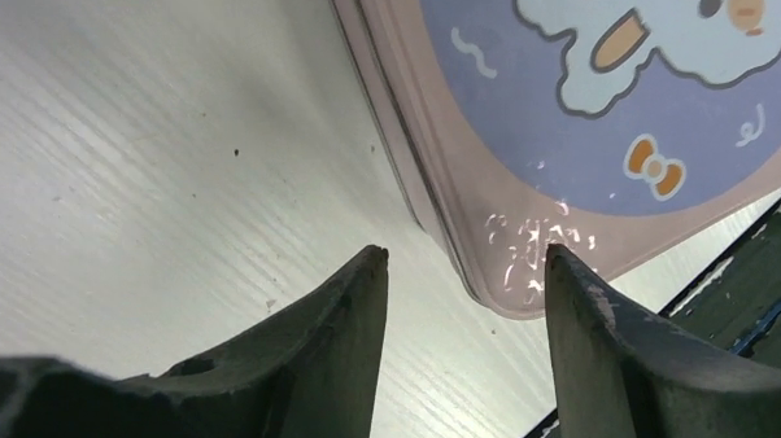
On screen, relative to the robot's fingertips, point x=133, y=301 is lower.
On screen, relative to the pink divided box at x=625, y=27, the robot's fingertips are lower.
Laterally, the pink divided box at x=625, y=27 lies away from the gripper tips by 4.7 centimetres right.
